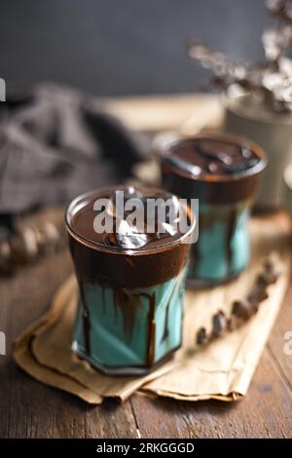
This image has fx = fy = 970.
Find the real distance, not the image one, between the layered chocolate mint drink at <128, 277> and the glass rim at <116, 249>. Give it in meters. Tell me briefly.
Somewhere around 0.020 meters.
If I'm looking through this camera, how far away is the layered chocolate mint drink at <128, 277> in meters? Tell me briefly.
Close to 0.572 meters.
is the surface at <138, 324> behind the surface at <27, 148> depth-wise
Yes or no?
No
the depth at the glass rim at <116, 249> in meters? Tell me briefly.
Looks like 0.563 meters.
